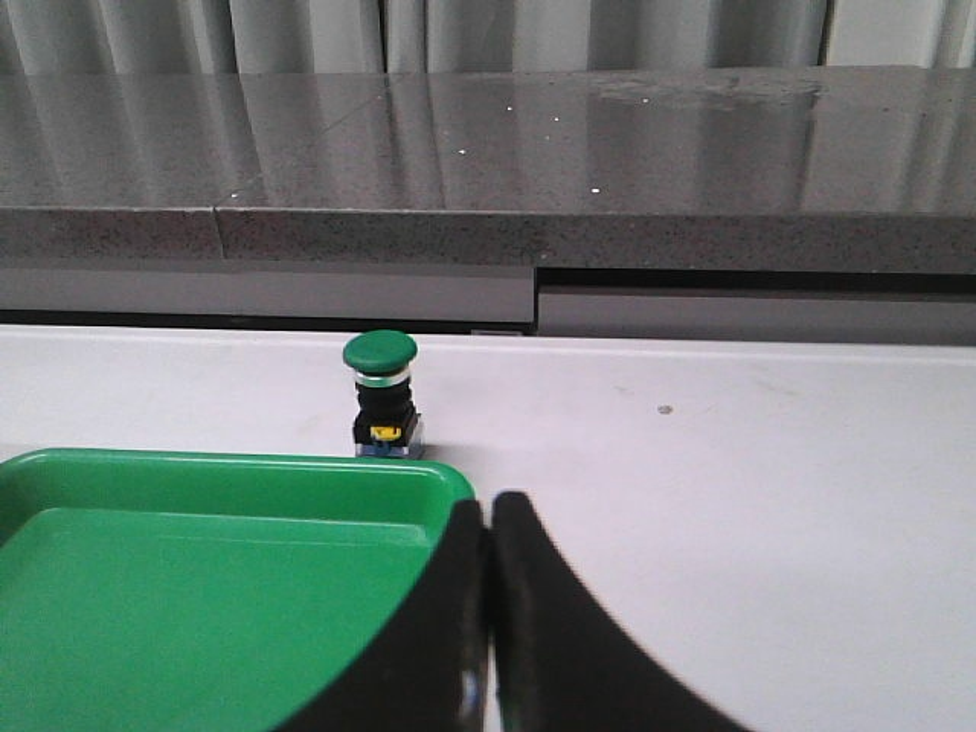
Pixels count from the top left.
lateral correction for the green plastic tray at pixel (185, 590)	left
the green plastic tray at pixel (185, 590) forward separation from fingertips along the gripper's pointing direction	18cm
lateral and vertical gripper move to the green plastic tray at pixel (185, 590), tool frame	left 14cm, then down 15cm
